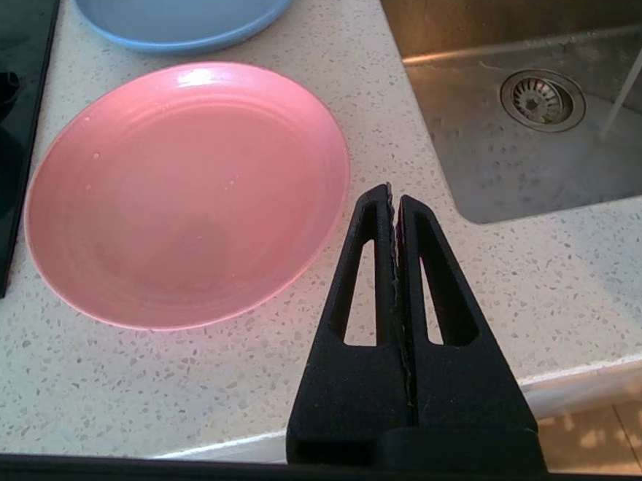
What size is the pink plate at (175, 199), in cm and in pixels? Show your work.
Actual size: about 19.7 cm
Opposite edges: (29, 245), (346, 146)
Size in pixels = sqrt((346 - 29)^2 + (245 - 146)^2) = 332 px
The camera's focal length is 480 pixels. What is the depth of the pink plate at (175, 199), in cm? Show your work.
Depth = focal length * actual size / size in pixels = 480 * 19.7 / 332 = 28.5 cm
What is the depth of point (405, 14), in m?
0.64
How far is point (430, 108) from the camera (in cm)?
67.5
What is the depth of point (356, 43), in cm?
39.9
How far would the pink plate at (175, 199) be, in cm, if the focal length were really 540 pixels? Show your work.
Depth = focal length * actual size / size in pixels = 540 * 19.7 / 332 = 32.0 cm
